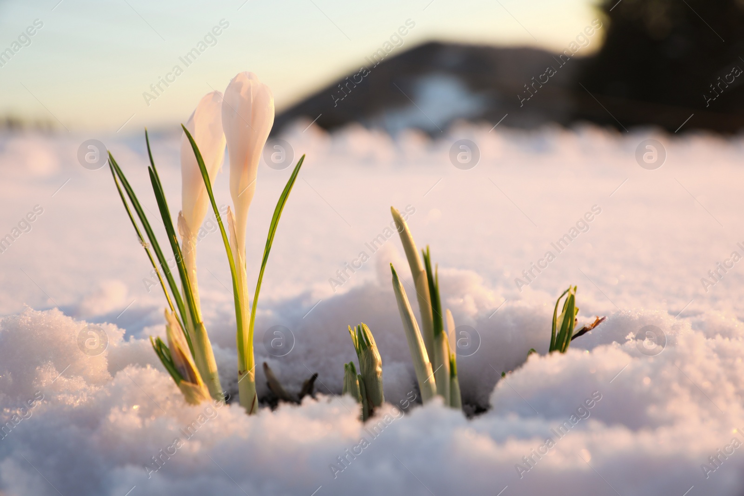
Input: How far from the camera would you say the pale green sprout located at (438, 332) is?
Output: 199 mm
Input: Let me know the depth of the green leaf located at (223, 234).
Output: 203 mm
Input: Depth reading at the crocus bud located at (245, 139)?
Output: 189 mm
